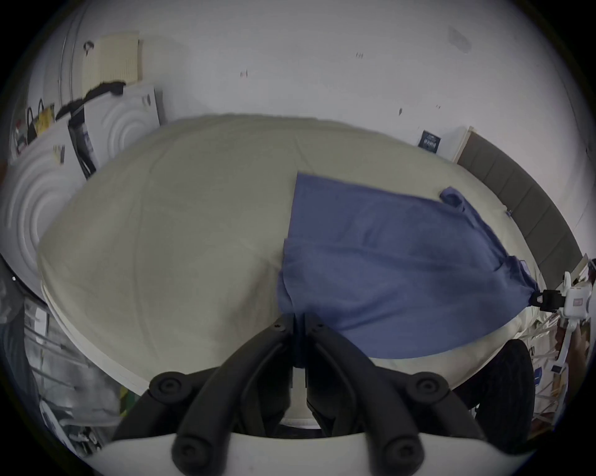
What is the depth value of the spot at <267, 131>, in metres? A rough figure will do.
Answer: I'd estimate 0.57 metres.
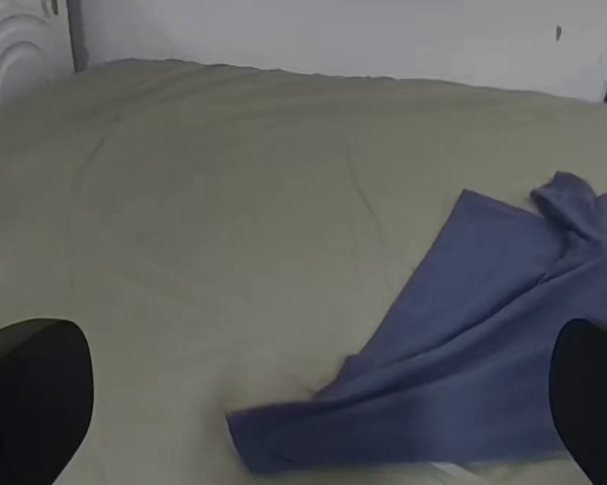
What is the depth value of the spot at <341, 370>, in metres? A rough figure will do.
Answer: I'd estimate 0.37 metres.
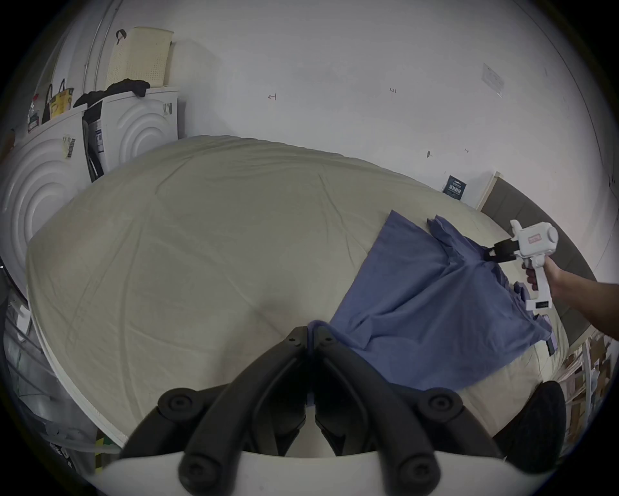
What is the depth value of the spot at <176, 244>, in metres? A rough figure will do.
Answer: I'd estimate 0.23 metres.
